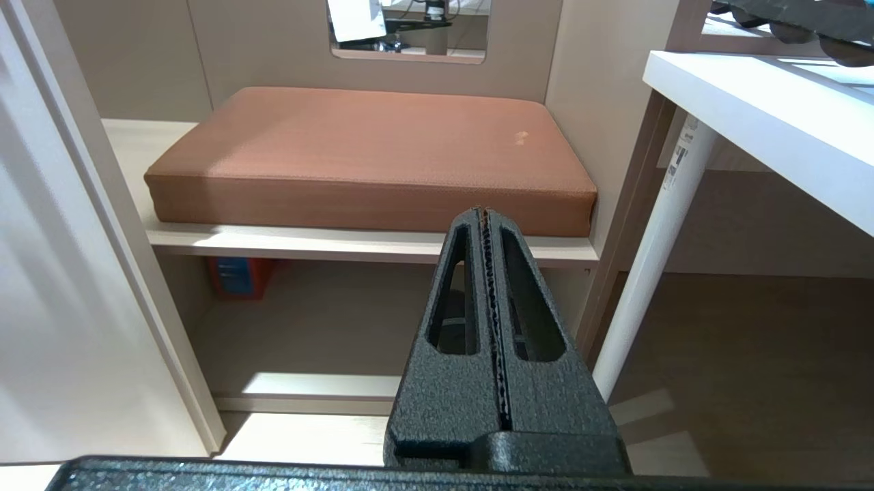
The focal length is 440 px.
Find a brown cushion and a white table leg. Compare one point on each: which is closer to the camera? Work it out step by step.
Brown cushion: at (304, 157), depth ≈ 69.9 cm
White table leg: at (696, 138), depth ≈ 48.1 cm
Compare the depths: 48.1 < 69.9
Answer: white table leg
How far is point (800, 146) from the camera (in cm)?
29.1
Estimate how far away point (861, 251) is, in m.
1.32
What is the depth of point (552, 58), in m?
0.97
